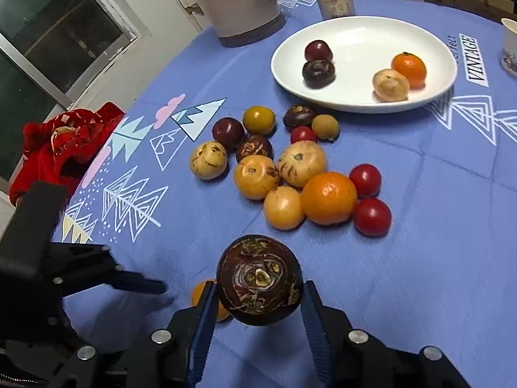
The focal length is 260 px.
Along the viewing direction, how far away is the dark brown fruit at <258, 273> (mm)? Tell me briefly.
Estimated at 107 mm.
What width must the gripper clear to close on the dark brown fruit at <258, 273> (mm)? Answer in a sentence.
It measures about 39 mm.
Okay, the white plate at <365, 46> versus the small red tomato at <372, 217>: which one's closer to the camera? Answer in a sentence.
The small red tomato is closest.
